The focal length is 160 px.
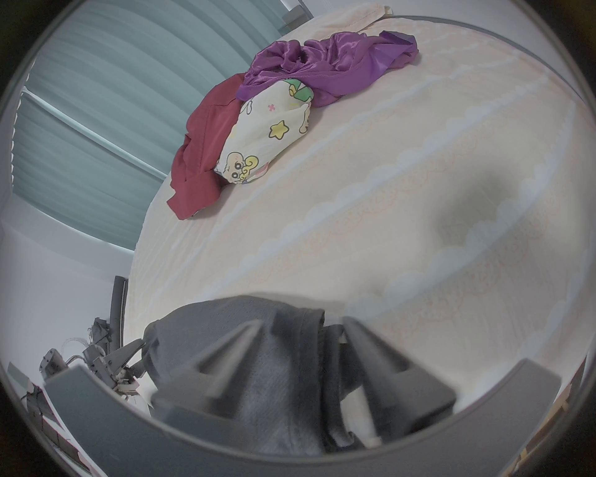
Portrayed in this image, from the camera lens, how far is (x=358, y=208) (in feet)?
0.372

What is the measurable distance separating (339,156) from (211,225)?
19.8cm

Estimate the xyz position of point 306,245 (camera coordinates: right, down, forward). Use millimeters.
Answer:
(7, 5, 127)

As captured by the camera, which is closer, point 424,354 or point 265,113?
point 424,354

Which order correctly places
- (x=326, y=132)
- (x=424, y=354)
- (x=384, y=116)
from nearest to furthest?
(x=424, y=354)
(x=384, y=116)
(x=326, y=132)

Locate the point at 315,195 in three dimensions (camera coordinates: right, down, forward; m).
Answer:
(0.016, -0.038, 0.138)

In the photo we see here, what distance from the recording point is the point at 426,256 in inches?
3.13

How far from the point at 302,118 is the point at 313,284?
0.588 ft

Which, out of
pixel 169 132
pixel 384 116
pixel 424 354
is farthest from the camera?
pixel 169 132

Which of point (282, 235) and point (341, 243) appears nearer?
point (341, 243)

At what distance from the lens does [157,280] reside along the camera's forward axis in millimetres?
327

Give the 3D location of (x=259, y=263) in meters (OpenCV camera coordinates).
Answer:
(-0.037, 0.023, 0.149)

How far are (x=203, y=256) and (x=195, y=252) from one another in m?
0.034

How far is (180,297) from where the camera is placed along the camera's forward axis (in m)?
0.225

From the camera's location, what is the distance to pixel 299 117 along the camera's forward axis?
0.518 ft

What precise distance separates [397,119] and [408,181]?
0.075m

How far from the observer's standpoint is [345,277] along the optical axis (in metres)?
0.103

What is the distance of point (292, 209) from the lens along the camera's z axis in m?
0.147

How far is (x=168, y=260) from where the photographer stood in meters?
0.308

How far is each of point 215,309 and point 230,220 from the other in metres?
0.121

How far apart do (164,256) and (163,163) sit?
1497 mm

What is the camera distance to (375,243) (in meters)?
0.099
